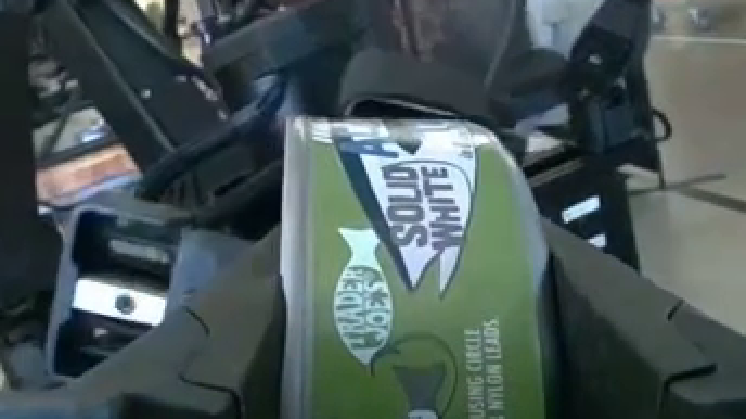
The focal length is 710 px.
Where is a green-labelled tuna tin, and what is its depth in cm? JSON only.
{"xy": [413, 244], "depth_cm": 8.2}
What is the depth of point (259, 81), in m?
0.27
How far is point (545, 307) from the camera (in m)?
0.08
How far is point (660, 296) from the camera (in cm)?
7.7
